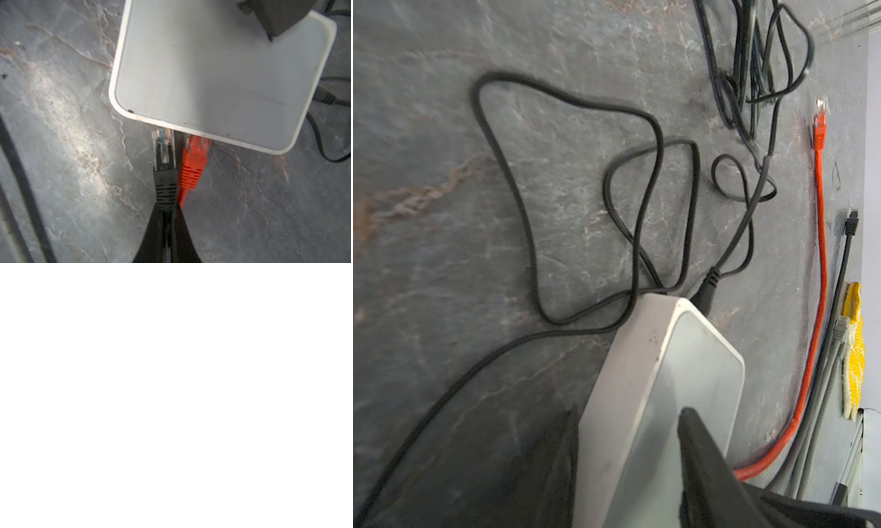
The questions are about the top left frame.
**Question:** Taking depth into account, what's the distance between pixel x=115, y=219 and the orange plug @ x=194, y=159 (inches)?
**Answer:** About 2.6 inches.

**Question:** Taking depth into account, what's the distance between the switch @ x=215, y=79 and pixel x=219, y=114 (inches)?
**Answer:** About 0.7 inches.

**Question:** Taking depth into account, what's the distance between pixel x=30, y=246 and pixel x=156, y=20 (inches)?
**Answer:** About 5.8 inches.

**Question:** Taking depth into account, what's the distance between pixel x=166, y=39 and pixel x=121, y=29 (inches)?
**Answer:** About 0.8 inches.

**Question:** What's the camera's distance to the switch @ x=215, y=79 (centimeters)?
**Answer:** About 7.7 centimeters.

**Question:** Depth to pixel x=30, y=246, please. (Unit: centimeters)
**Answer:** About 9.1 centimeters.

